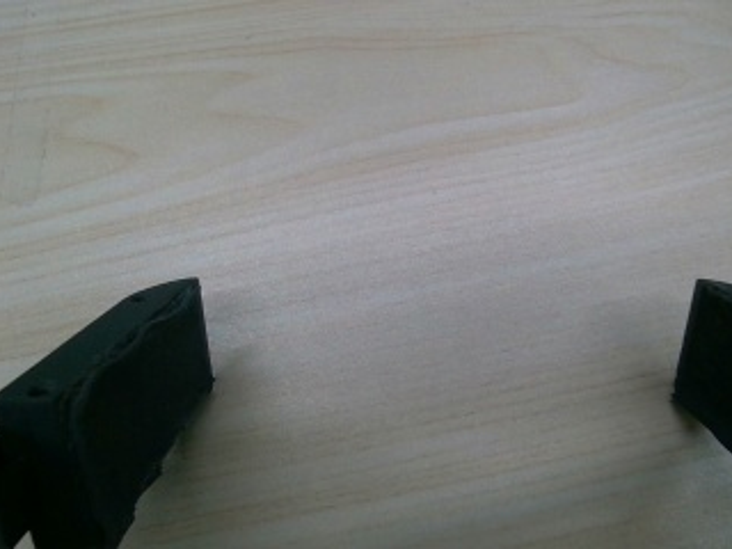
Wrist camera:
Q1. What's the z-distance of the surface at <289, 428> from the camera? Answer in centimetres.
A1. 9.7

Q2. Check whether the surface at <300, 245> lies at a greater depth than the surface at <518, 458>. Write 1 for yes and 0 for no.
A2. 1

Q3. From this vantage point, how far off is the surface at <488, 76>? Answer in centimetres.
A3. 13.4

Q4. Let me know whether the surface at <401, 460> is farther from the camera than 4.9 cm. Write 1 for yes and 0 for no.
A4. 1

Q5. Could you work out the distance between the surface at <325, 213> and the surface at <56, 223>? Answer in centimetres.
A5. 6.5

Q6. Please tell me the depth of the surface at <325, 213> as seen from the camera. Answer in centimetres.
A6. 11.8

